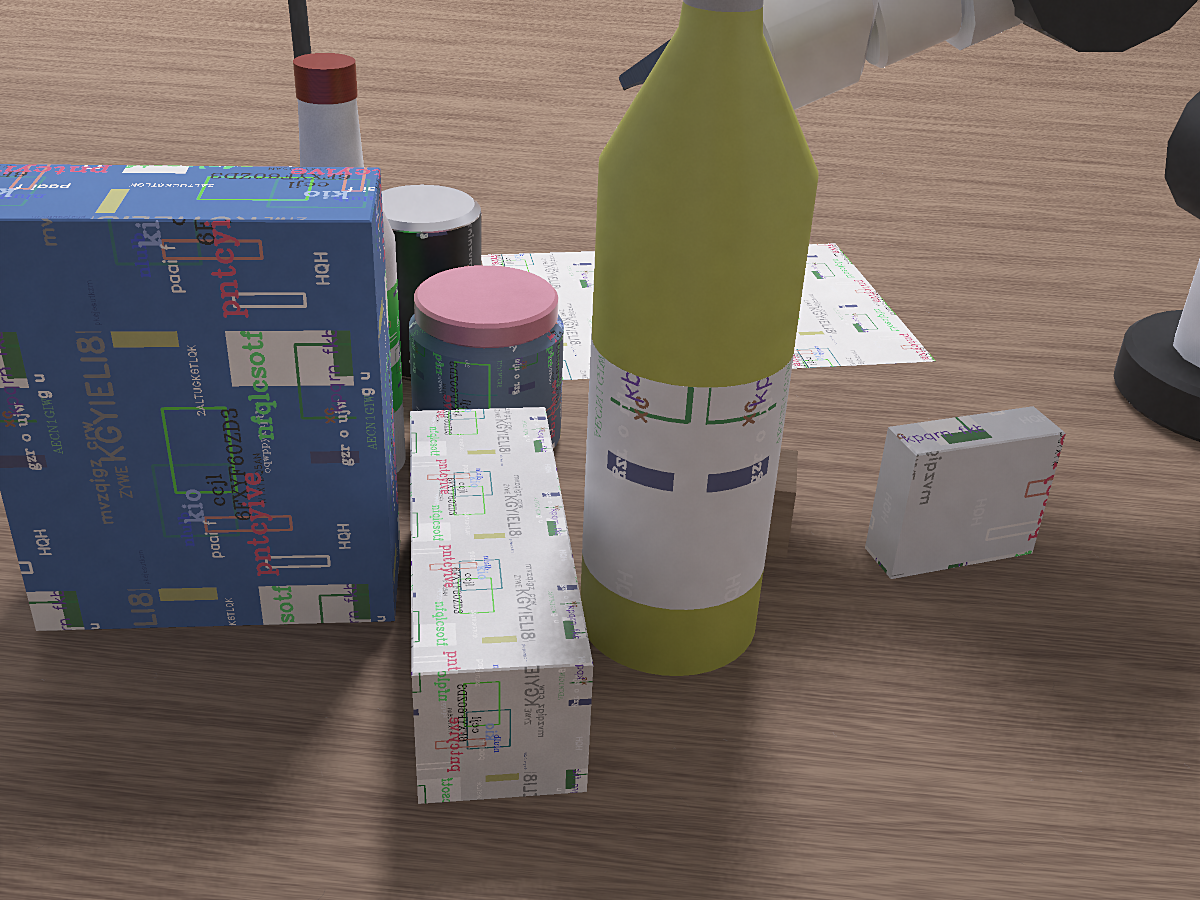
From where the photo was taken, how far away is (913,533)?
2.105 feet

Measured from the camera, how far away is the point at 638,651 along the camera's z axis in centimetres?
58.2

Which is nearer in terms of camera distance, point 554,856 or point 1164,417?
point 554,856

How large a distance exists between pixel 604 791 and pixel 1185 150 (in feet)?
1.808

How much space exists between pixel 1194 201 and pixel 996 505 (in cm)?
28.4

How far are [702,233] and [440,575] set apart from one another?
18.1 centimetres

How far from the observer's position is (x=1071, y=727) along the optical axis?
1.861 ft

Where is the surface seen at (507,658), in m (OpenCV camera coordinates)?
(-0.036, 0.081, 0.485)

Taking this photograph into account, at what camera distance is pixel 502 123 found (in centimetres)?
128.0

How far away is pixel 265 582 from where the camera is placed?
59.0 centimetres

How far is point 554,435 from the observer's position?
0.736m

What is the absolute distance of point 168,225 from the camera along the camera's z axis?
493mm

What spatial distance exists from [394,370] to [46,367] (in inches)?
8.10

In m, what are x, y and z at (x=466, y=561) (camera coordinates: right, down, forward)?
(-0.057, 0.048, 0.536)

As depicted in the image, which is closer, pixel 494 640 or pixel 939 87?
pixel 494 640

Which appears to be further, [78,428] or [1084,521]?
[1084,521]

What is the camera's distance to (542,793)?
20.42 inches
